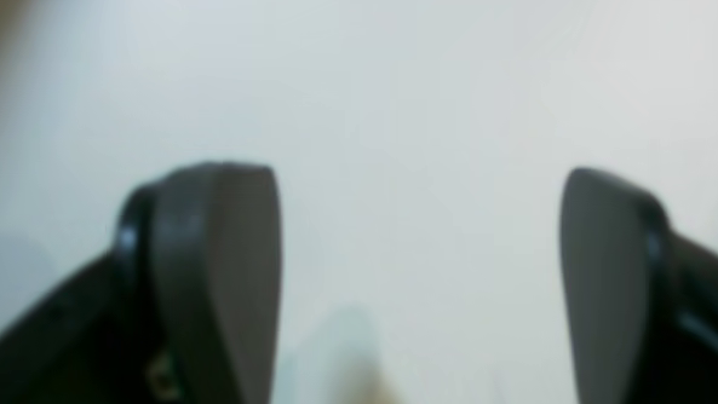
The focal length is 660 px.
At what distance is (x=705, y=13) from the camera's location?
17.3 cm

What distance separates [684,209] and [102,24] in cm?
15.0

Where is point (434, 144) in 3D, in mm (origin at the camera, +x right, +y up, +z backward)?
(19, 14, -165)

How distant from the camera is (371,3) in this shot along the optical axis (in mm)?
167

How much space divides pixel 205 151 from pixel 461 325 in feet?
0.243

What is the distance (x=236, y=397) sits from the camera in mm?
84

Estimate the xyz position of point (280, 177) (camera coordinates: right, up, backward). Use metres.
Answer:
(-0.018, 0.005, -0.161)

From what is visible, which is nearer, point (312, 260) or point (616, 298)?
point (616, 298)

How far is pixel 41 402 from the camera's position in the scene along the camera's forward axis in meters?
0.068

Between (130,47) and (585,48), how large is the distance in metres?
0.110

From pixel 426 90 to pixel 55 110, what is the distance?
8.6 cm

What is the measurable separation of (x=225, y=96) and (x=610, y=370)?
4.38 inches

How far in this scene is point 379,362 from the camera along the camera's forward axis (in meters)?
0.159

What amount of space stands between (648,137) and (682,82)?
0.058 ft

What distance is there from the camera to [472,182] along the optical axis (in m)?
0.165

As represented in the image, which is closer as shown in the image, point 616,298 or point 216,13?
point 616,298

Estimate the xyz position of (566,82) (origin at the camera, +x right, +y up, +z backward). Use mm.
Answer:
(53, 30, -169)

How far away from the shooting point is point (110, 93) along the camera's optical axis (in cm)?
16.0

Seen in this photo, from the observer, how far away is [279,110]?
16.2 centimetres

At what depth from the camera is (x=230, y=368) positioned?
8.2 cm

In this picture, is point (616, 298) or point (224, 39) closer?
point (616, 298)
